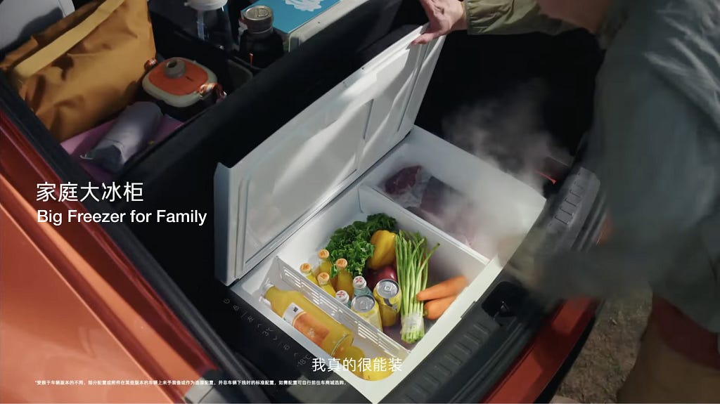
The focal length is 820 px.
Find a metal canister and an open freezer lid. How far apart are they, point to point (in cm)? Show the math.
Metal canister: at (388, 301), depth ≈ 205.0 cm
Open freezer lid: at (318, 154), depth ≈ 189.7 cm
Difference across the image ≈ 39.2 cm
Depth difference = 205.0 − 189.7 = 15.3 cm
Straight-line distance = √(difference across the image² + depth difference²) = √(39.2² + 15.3²) = 42.1 cm
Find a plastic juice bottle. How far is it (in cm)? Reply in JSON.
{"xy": [309, 319], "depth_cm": 198.6}
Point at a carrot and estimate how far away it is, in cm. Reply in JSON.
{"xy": [443, 289], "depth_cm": 210.4}
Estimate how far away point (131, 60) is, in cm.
179.1
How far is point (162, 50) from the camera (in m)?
1.969
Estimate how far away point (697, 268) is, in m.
1.524
